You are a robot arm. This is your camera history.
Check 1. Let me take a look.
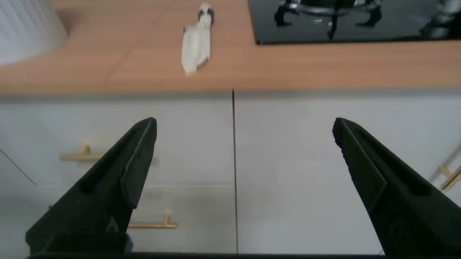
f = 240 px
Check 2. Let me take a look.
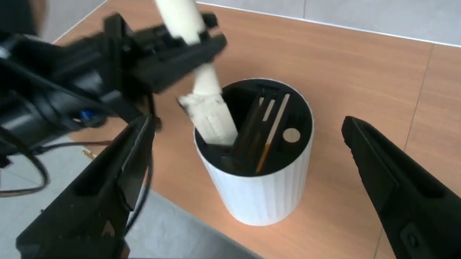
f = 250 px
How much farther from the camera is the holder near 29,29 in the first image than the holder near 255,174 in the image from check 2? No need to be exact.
5 centimeters
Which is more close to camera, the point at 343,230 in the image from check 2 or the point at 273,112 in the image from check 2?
The point at 273,112 in the image from check 2
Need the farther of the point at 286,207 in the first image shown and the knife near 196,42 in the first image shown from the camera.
The point at 286,207 in the first image shown
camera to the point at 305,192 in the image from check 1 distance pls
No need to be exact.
~51 centimeters
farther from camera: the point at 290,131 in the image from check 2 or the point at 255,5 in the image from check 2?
The point at 255,5 in the image from check 2
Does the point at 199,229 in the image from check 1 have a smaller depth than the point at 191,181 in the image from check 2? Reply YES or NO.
NO
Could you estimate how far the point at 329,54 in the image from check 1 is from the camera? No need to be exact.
~34 centimeters
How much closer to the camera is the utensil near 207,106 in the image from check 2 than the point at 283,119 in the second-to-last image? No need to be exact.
7 centimeters
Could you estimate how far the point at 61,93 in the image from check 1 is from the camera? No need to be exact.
~30 centimeters
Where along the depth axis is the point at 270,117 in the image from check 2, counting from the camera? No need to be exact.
~32 centimeters
